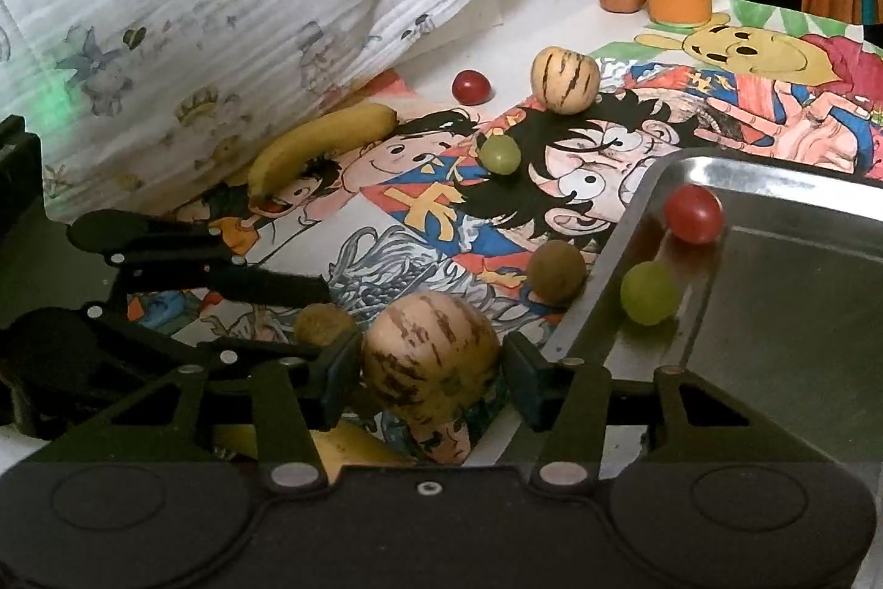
Question: Width across the striped melon at (431, 344), please.
Answer: 4.4 centimetres

Question: Given the round brown fruit at (557, 270) and the picture cloth at (425, 203), return the one farther from the camera.
Answer: the picture cloth

Question: Would you mind estimating how wide the round brown fruit at (557, 270) is?
Answer: 2.6 centimetres

Question: closer to camera: the red grape at (693, 215) or the metal tray at (793, 331)?
Answer: the metal tray

